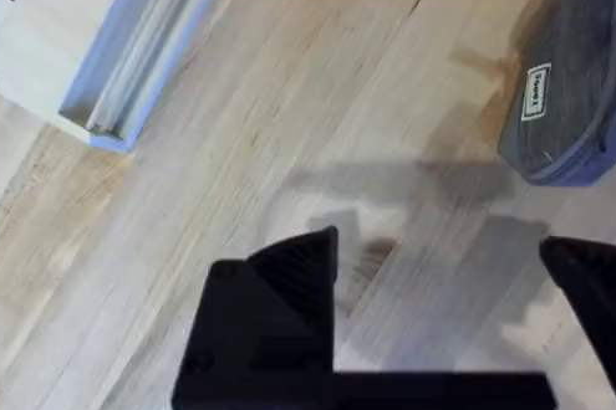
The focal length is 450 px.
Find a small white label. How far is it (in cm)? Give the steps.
Location: (534, 107)
Endpoints: (533, 118), (539, 66)
Apparent size = √((539 - 533)² + (118 - 66)²) = 52 px
Physical size ≈ 3.8 cm
Depth = focal length × physical size / apparent size = 450 × 3.8 / 52 = 32.9 cm
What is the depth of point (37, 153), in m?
0.410
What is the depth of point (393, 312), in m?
0.363
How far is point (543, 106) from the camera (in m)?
0.308
